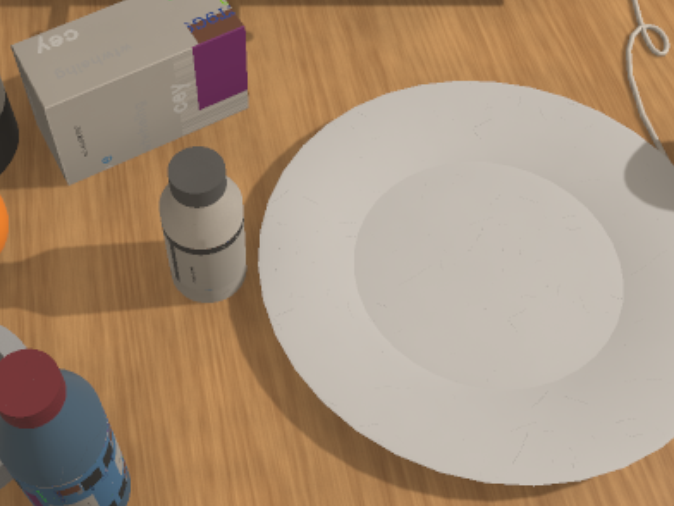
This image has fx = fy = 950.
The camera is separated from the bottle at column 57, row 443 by 393 mm.
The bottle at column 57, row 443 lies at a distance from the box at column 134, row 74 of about 242 mm.
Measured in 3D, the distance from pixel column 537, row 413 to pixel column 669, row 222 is 149 mm.
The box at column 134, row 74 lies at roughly 548 mm from the camera.
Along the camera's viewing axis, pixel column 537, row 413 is 525 mm out.
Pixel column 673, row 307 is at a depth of 561 mm.
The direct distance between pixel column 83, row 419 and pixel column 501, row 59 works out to 399 mm.
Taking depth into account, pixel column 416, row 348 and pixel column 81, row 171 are 235 mm apart.
